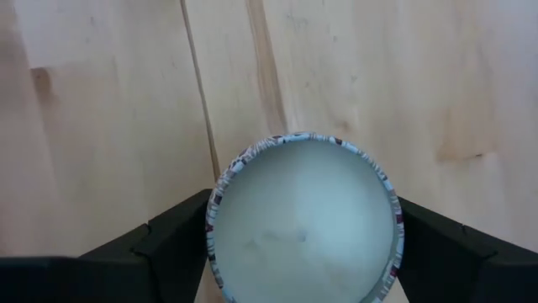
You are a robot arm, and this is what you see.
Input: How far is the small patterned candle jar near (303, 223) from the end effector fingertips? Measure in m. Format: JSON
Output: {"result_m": 0.023}
